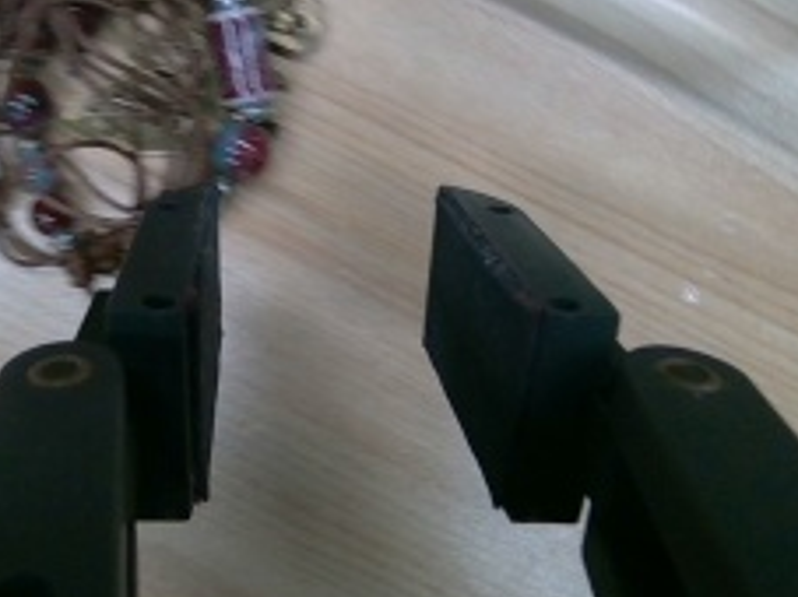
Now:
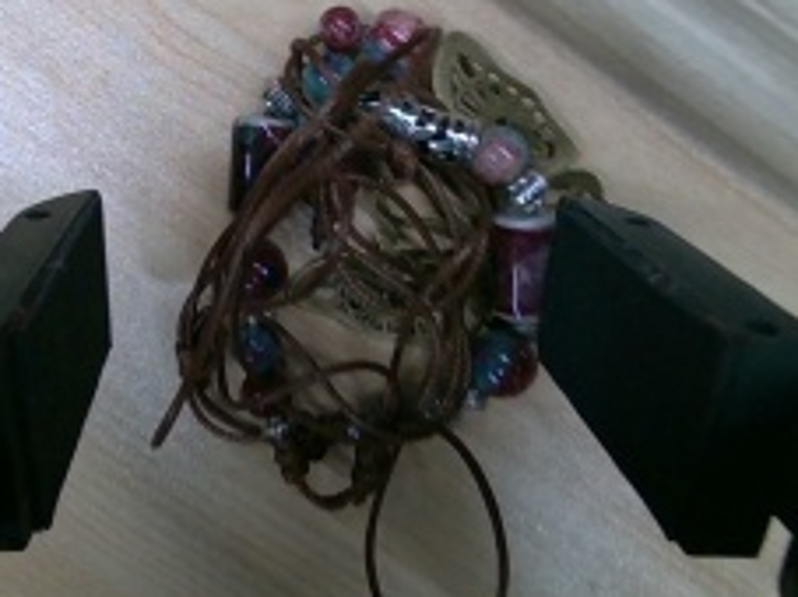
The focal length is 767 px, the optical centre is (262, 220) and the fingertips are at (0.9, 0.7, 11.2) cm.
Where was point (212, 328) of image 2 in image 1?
out of view
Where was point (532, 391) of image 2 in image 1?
[274, 178]
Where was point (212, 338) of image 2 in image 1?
[0, 177]
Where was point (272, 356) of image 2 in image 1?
[52, 180]
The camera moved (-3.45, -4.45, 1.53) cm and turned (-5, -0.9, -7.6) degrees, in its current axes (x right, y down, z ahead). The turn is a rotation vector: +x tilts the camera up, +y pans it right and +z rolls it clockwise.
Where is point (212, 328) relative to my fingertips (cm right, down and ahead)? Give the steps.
Match in image 1: out of view, so can't triangulate
Depth ≈ 11.8 cm
Right of the camera = (x − centre x) × depth / focal length = (212 − 262) × 11.8 / 767 = -0.8 cm
Down from the camera = (y − centre y) × depth / focal length = (328 − 220) × 11.8 / 767 = 1.7 cm
From the fingertips = (right, down, depth) − fingertips = (-0.8, 1.7, 11.8) − (0.9, 0.7, 11.2) = (-1.7, 1.0, 0.6) cm
Would closing now pinch that exact spot? maybe
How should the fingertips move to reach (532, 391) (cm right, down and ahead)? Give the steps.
Match in image 1: (274, 178)
Lens distortion: small
With the camera's turn undone = (274, 178) rotated by (5, 0.9, 7.6) degrees = (296, 113)
Parallax in y = 113 − 391 = -278 px
Pixels from centre = 113 − 220 = -107 px
Depth = (focal length × move down − pixels from centre × move ahead) / parallax = (767 × (-4.45) − (-107) × 1.53) / (-278) = (-3413.15 − (-163.71)) / (-278) = -3249.44 / (-278) = 11.7 cm
Right of the camera = (x − centre x) × depth / focal length = (532 − 262) × 11.7 / 767 = 4.1 cm
Down from the camera = (y − centre y) × depth / focal length = (391 − 220) × 11.7 / 767 = 2.6 cm
From the fingertips = (right, down, depth) − fingertips = (4.1, 2.6, 11.7) − (0.9, 0.7, 11.2) = (3.2, 1.9, 0.5) cm
Would closing now pinch that exact spot? no
